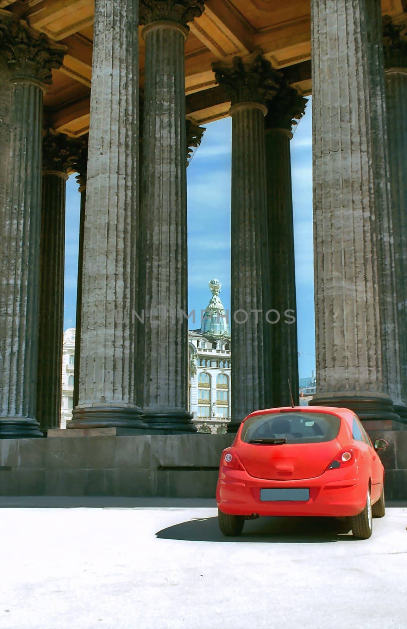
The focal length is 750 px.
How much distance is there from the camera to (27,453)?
22.2 metres

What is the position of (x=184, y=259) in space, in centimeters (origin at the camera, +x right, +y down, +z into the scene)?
(-67, -188, 2570)

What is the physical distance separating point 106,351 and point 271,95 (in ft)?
56.2

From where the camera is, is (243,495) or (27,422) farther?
(27,422)

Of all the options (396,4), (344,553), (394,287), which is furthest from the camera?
(396,4)

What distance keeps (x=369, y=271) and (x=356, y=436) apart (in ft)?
26.6

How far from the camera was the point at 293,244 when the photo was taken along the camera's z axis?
35.5 meters

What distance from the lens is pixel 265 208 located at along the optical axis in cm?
3228

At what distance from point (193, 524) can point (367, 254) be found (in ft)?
30.6

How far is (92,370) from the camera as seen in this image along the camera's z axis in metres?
21.8

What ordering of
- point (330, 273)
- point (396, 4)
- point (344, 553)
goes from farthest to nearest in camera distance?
point (396, 4), point (330, 273), point (344, 553)

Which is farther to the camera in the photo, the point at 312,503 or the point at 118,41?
the point at 118,41

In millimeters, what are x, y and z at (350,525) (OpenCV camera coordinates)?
(2377, 3408, 12141)

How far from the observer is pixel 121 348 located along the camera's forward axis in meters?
22.0

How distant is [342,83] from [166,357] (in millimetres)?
10173

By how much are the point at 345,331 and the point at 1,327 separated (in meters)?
14.0

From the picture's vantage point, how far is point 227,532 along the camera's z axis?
11234 mm

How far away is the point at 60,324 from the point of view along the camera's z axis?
39.4 m

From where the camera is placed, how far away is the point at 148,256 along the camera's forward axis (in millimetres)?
25375

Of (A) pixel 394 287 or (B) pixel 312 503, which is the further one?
(A) pixel 394 287

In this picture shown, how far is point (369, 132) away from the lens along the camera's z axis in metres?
20.1

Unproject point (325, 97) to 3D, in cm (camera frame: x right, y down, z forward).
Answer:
(336, -594, 2056)

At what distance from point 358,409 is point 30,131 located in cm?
1801
